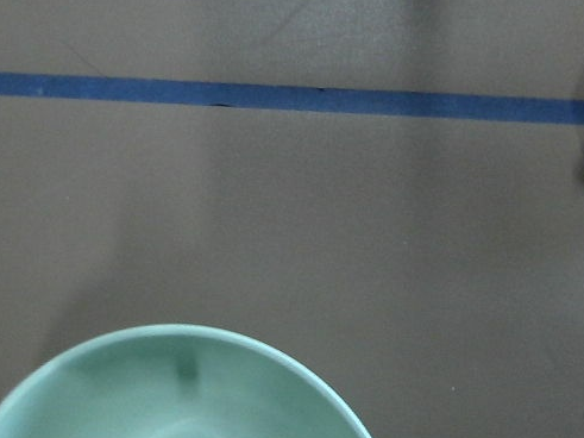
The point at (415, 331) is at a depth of 214 mm.
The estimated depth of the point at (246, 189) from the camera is 221 mm.
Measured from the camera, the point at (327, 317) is 216 mm away.
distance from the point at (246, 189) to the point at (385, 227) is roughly 57 mm
